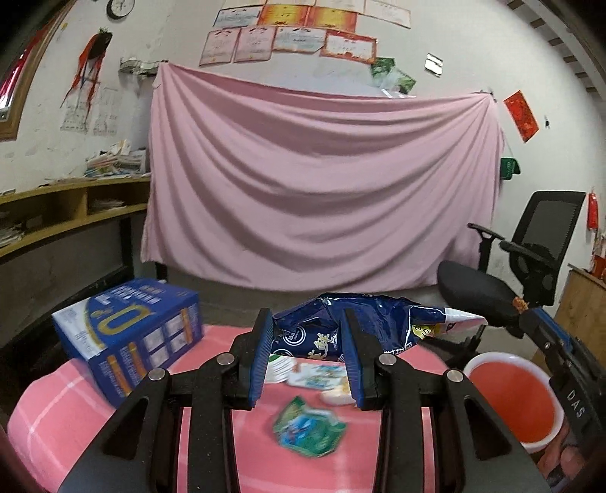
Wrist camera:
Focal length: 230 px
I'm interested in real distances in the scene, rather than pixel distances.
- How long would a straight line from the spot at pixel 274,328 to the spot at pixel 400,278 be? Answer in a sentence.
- That's roughly 1097 mm.
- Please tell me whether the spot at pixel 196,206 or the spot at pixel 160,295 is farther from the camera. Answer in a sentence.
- My answer is the spot at pixel 196,206.
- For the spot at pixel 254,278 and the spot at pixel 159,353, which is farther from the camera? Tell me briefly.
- Farther: the spot at pixel 254,278
